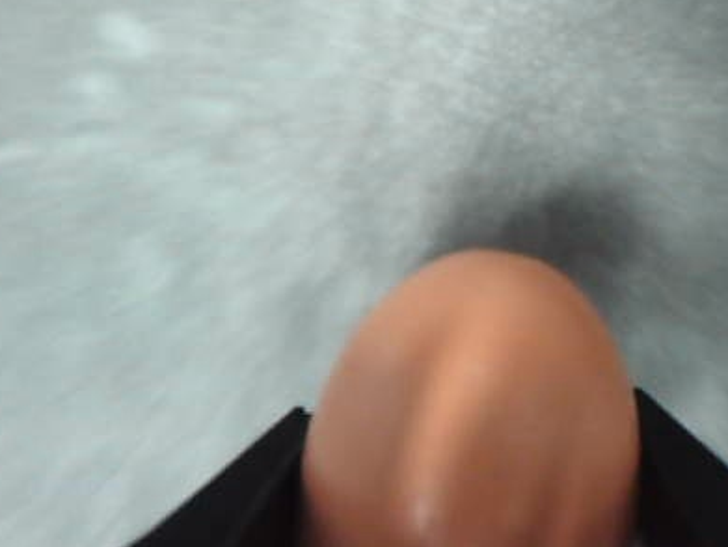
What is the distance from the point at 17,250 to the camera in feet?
0.534

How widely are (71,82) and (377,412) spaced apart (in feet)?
0.329

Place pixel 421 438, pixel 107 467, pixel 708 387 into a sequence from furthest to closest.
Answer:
pixel 107 467 → pixel 708 387 → pixel 421 438

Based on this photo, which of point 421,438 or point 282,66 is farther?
point 282,66

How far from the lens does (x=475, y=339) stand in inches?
3.67

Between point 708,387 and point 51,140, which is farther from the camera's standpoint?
point 51,140

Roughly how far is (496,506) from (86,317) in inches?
3.89

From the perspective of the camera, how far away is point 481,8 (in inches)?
5.59

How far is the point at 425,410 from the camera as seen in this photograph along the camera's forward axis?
8.9 centimetres

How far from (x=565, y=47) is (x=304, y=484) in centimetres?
8.5

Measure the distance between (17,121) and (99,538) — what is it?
0.077 m

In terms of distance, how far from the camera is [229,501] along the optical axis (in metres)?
0.095

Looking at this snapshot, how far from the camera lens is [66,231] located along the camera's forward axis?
161 millimetres

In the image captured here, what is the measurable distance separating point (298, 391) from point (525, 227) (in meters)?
0.049

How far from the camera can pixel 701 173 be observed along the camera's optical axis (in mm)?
135

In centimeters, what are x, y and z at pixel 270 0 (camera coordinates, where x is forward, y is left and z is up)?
(15.1, 1.7, 4.9)

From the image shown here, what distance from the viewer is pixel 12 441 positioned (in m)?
0.164

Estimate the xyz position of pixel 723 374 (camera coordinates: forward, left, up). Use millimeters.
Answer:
(136, -60, -17)

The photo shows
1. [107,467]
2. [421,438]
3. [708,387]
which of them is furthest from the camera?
[107,467]

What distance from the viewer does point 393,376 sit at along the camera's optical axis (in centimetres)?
9.3

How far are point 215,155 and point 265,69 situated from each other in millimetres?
18

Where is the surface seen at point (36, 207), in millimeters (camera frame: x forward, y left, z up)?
(162, 59, 12)
